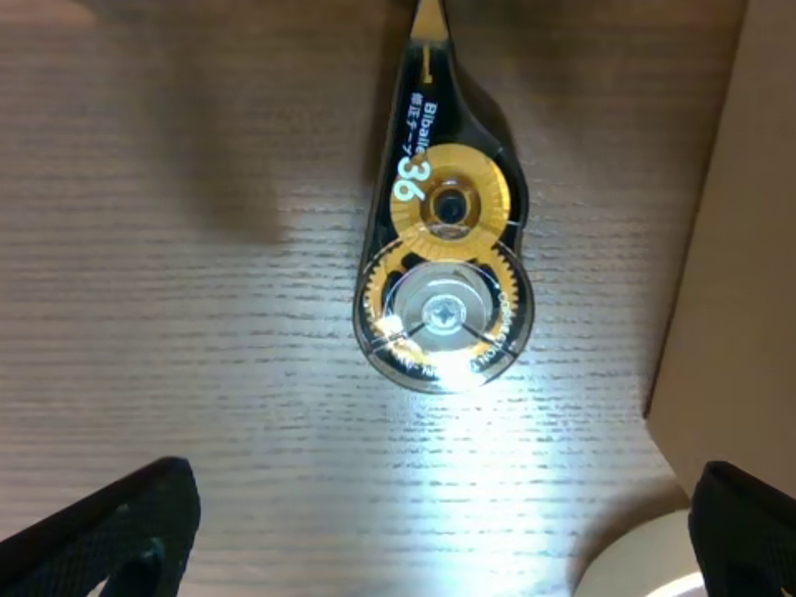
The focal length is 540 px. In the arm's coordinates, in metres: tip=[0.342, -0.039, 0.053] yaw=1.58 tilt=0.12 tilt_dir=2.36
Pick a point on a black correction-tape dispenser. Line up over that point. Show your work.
Black correction-tape dispenser: pixel (441, 274)
Where the gripper would land: (420, 354)
Error right in the image ≈ 0.005 m
Error up in the image ≈ 0.023 m
Image right, in the arm's axes = (cos(yaw), sin(yaw)) = (cos(1.58), sin(1.58)) = (-0.009, 1.000)
Image up, in the arm's axes = (-sin(yaw), cos(yaw)) = (-1.000, -0.009)
Move = error right × image right + error up × image up = 0.005 × (-0.009, 1.000) + 0.023 × (-1.000, -0.009) = (-0.023, 0.005) m
New position = tip + move = (0.342, -0.039) + (-0.023, 0.005) = (0.319, -0.034) m
Distance to move = √((-0.023)² + 0.005²) = 0.024 m
Lined up already (within 0.02 m)? 0.024 ≥ 0.02, so no
